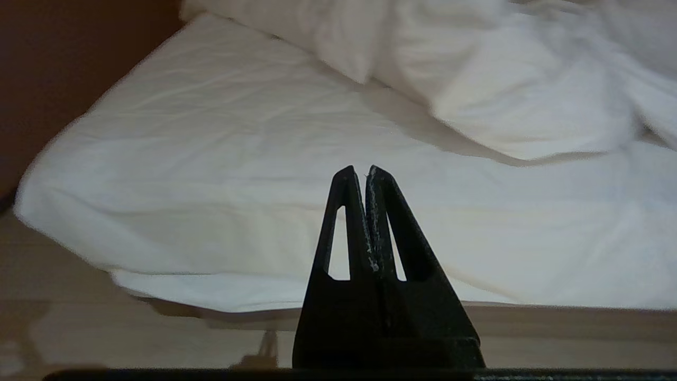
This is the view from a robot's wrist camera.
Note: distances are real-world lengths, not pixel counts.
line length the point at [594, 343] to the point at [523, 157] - 25 inches
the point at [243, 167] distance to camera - 20 inches
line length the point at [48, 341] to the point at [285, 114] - 35 inches
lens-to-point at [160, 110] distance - 24 inches
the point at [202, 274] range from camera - 24 inches
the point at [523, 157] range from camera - 19 inches
